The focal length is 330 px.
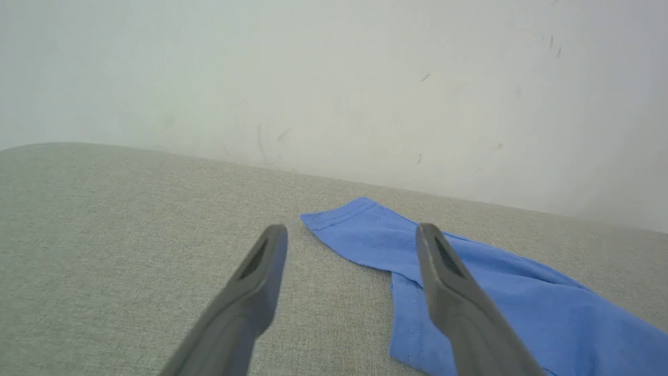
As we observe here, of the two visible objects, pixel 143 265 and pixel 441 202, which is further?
pixel 441 202

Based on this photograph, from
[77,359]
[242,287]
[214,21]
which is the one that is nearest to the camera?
[242,287]

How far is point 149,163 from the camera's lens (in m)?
0.391

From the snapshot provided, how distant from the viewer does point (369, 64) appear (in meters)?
0.476

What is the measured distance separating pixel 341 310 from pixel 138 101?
487mm

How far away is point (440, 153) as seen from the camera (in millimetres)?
545

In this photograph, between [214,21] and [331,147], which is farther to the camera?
[331,147]

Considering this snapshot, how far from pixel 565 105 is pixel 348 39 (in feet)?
1.170

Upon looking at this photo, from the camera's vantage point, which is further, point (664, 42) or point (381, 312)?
point (664, 42)

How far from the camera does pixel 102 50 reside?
493mm

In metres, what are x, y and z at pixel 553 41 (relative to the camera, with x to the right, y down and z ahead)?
(0.313, -0.210, 0.438)

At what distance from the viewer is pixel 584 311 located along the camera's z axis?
8.89 inches

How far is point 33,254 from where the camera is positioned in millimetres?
249

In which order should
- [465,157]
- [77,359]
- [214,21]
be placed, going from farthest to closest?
1. [465,157]
2. [214,21]
3. [77,359]

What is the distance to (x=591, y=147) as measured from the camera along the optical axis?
52.4 cm

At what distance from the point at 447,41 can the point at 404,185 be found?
245mm

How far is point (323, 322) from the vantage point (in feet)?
0.713

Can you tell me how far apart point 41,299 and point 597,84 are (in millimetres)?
683

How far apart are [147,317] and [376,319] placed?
144 mm

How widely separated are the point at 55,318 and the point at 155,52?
404 millimetres

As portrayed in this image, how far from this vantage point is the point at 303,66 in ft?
1.593

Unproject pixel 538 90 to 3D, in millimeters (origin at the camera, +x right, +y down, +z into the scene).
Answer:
(315, -151, 479)

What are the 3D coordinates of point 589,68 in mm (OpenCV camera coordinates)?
(383, -180, 454)
